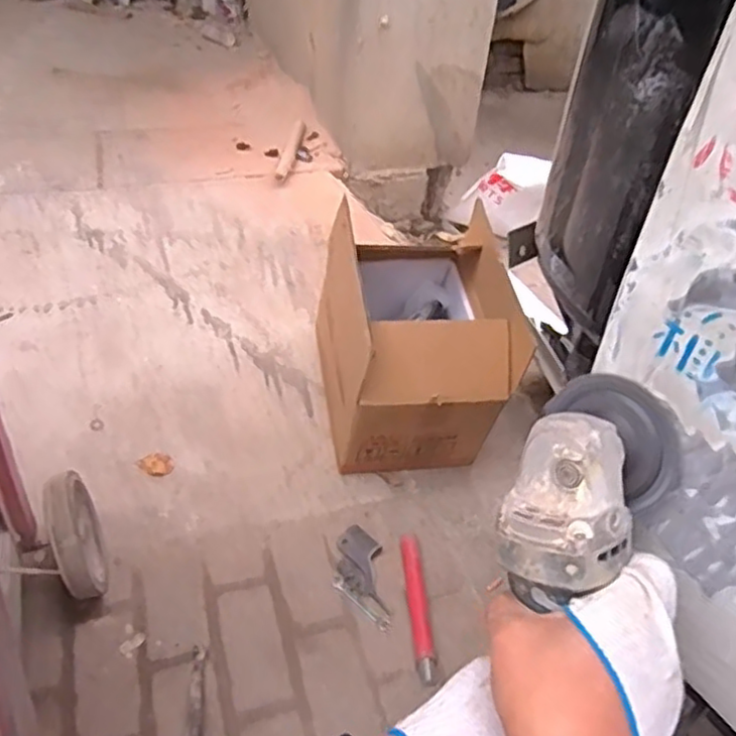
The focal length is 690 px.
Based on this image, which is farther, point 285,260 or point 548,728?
point 285,260

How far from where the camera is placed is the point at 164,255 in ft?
4.894

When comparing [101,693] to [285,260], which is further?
[285,260]

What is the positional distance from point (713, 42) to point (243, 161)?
1511mm

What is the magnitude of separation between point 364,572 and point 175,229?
0.883 metres

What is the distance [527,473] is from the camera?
42.3 cm

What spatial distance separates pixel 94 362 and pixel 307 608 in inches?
24.68

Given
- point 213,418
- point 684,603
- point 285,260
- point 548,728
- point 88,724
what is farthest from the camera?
point 285,260

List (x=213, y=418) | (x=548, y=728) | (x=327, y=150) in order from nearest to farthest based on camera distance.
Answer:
(x=548, y=728) → (x=213, y=418) → (x=327, y=150)

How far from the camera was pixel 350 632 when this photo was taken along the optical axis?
1019 mm

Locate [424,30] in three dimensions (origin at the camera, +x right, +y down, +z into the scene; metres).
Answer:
(0.132, -0.781, 1.597)

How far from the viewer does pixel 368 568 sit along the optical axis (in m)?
1.098

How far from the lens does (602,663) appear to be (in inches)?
14.26

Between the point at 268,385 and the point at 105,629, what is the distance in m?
0.512

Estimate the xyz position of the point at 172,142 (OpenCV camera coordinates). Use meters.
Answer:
(-0.511, -0.590, 1.805)

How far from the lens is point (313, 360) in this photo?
1.385 m

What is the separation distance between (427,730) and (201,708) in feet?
1.956

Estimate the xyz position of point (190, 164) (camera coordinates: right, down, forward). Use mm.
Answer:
(-440, -502, 1704)

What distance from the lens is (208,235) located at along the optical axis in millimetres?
1543

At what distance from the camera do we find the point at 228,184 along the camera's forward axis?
5.470 feet

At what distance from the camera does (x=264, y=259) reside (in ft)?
5.029

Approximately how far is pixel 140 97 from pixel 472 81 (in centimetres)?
97.7

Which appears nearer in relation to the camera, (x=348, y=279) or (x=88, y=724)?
(x=88, y=724)
